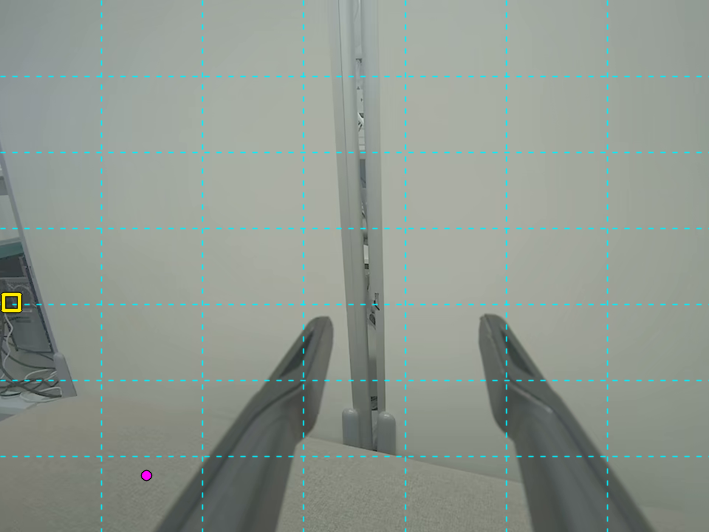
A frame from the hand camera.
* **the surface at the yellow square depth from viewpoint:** 1.324 meters
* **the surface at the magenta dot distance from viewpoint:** 0.447 meters
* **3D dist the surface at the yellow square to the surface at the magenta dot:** 1.280 meters
